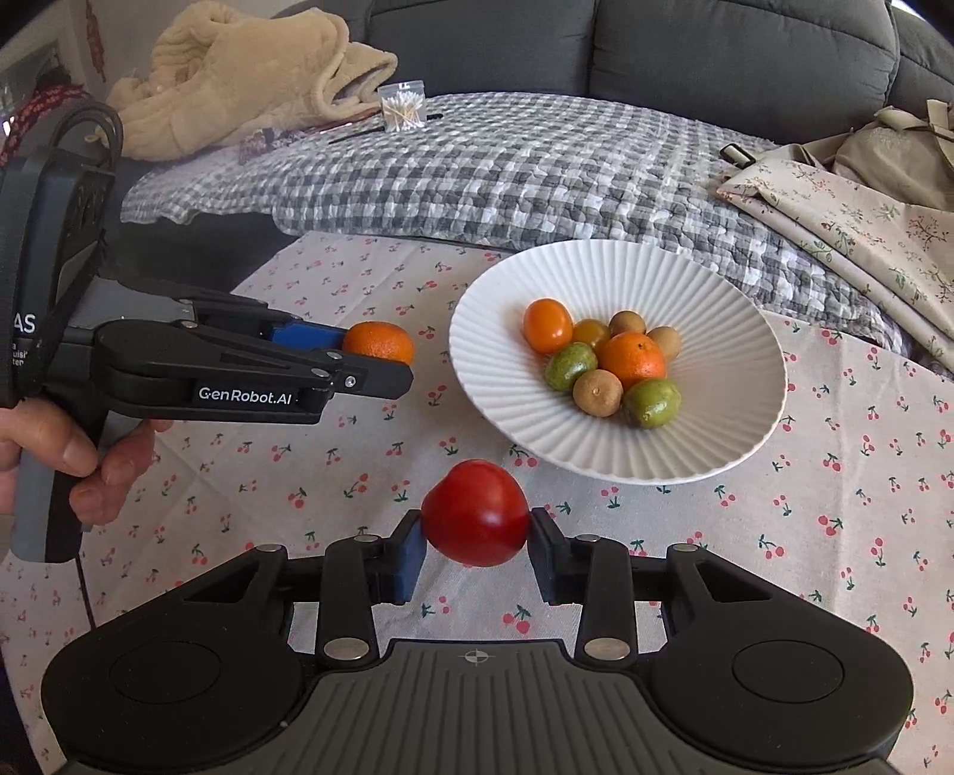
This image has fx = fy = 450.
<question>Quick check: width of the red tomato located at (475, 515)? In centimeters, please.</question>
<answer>3.2 cm</answer>
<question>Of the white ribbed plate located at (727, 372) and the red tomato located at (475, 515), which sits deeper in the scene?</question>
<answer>The white ribbed plate</answer>
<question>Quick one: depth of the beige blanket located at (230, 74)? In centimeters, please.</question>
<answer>75.8 cm</answer>
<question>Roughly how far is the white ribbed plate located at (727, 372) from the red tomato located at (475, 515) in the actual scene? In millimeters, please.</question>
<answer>212 mm</answer>
